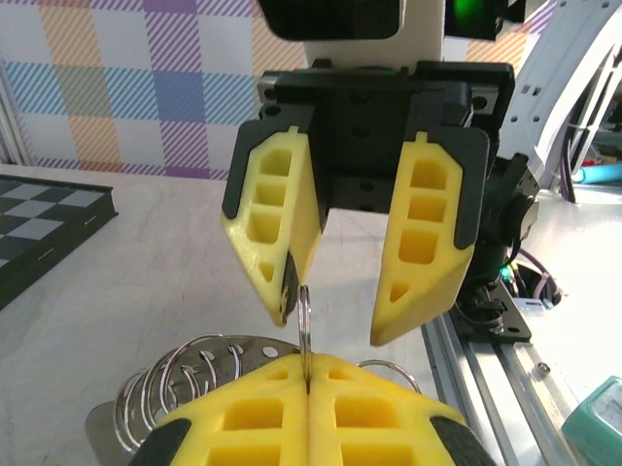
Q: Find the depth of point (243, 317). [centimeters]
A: 37.7
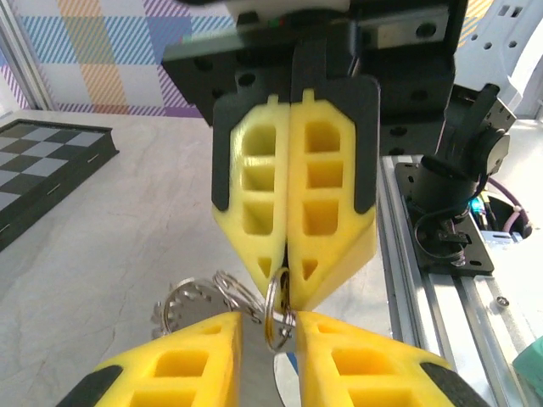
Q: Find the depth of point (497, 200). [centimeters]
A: 41.3
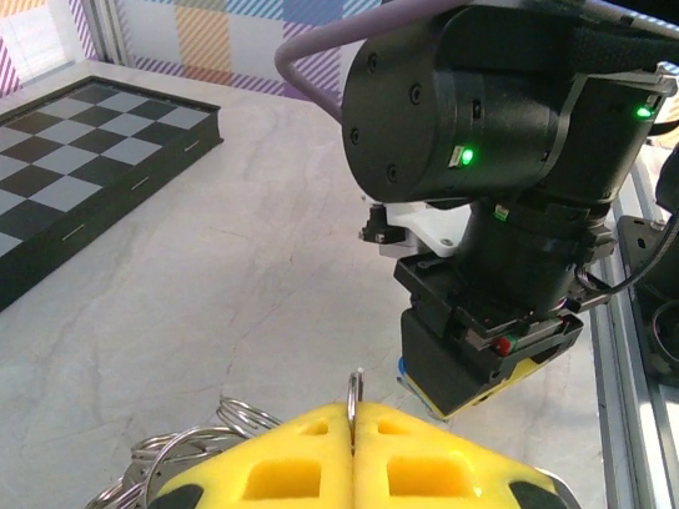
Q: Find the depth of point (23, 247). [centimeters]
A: 35.5
